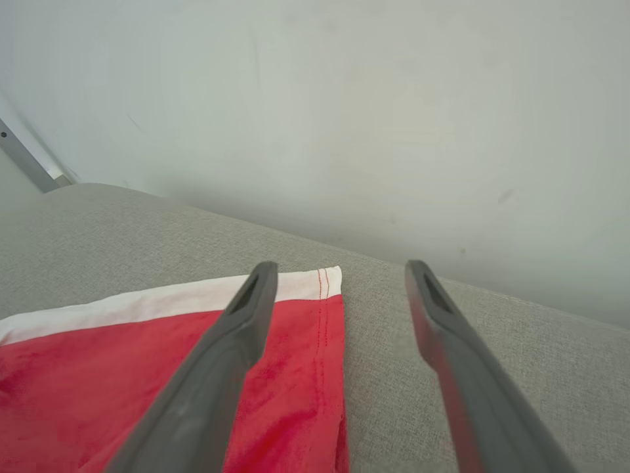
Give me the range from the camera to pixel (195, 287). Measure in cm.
Its depth is about 26.7 cm.
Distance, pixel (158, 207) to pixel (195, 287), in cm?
The distance is about 18.7 cm.
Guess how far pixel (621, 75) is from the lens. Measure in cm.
About 18.7 cm.
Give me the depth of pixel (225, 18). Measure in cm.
Estimated at 38.4 cm.
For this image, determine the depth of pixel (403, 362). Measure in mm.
I'd say 169 mm.
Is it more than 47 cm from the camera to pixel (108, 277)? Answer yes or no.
No.
